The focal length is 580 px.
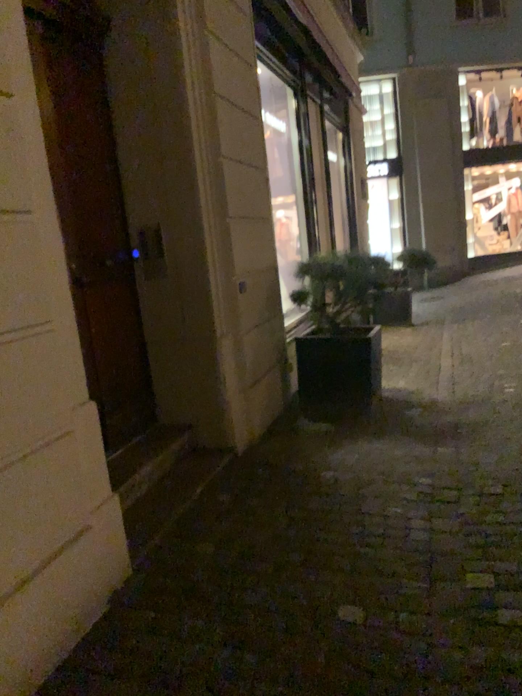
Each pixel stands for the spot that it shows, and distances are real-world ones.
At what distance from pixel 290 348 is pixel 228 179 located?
4.78ft

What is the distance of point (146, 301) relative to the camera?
12.4ft

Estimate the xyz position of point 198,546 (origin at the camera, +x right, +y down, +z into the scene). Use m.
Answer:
(-0.27, 0.91, 2.58)

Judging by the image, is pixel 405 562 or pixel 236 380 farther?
pixel 236 380

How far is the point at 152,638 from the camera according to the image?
199 centimetres

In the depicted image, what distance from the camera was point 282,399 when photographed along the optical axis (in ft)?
15.4

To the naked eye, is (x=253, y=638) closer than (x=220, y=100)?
Yes

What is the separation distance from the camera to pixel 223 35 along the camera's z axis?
389 cm

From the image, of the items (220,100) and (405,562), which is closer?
(405,562)

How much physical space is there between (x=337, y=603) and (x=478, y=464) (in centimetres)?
148

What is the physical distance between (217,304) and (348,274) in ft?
4.65

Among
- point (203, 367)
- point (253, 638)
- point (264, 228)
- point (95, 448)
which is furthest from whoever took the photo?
point (264, 228)

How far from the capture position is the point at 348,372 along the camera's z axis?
15.0 feet

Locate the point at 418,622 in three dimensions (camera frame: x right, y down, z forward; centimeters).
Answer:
(54, 96, 198)

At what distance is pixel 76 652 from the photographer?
1.95 metres

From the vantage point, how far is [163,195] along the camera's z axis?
3.61 metres

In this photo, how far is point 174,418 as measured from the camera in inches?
151

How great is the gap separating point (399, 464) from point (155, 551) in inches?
59.7

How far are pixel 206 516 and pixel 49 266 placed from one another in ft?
4.81

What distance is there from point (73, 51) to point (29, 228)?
1.83m

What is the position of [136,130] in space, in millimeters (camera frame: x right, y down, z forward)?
(-760, -1288, 3574)

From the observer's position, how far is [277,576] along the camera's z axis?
7.58ft

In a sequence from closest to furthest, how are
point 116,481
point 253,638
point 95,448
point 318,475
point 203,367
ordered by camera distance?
point 253,638 → point 95,448 → point 116,481 → point 318,475 → point 203,367
